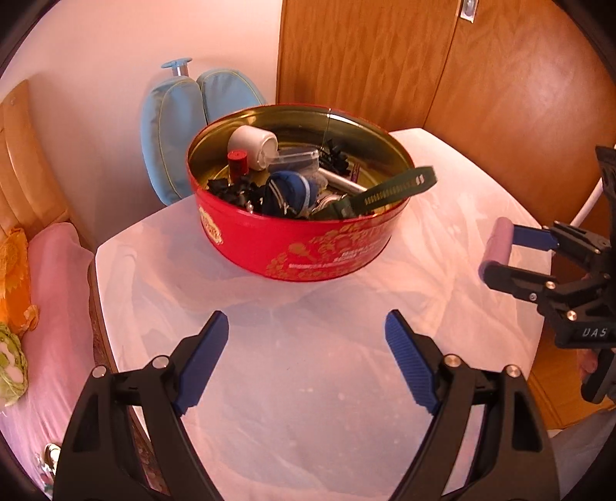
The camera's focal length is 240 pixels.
[request] Which is the more distant of pixel (478, 351) and pixel (443, 390)?
[1] pixel (443, 390)
[2] pixel (478, 351)
[reply] [2] pixel (478, 351)
[request] Is it the case that pixel (183, 269) lies farther from the camera than pixel (144, 310)?
[1] Yes
[2] No
[reply] [1] Yes
[request] Which sits further from the lens, pixel (250, 128) or pixel (304, 384)?
[1] pixel (250, 128)
[2] pixel (304, 384)
[reply] [1] pixel (250, 128)
[request] Distance, pixel (478, 351) to pixel (183, 269)?
[1] 34.0 cm
[2] 55.9 cm
[reply] [1] 34.0 cm
